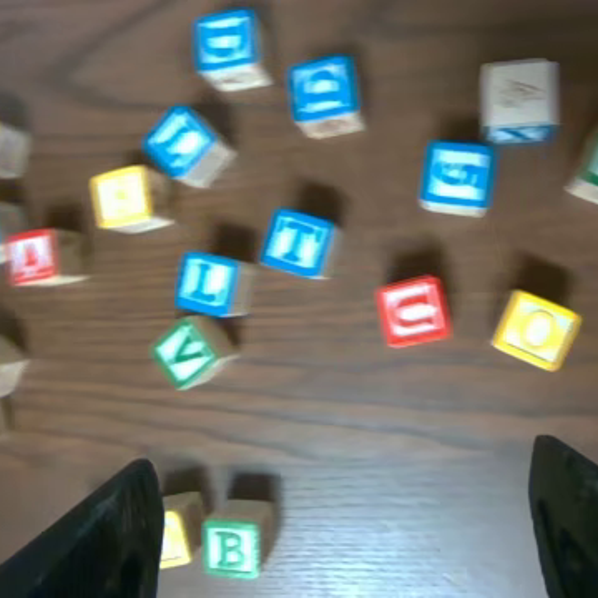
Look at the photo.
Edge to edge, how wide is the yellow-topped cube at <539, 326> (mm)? 34 mm
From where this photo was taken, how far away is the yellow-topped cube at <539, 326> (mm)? 254 mm
